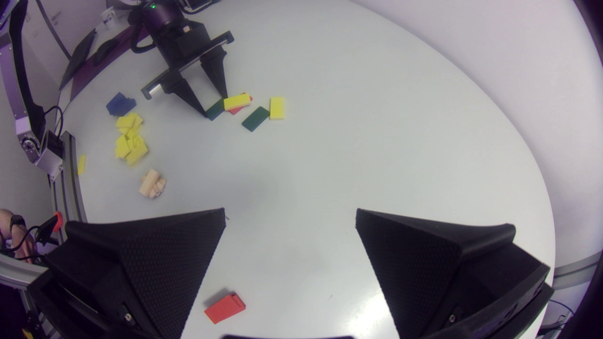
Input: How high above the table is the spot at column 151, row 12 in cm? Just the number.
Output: 17.4
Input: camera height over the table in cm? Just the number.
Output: 26.4
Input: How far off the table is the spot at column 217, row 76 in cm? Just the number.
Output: 4.7
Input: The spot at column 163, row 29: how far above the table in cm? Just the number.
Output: 14.9
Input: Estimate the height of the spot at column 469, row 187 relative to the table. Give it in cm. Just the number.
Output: 0.0
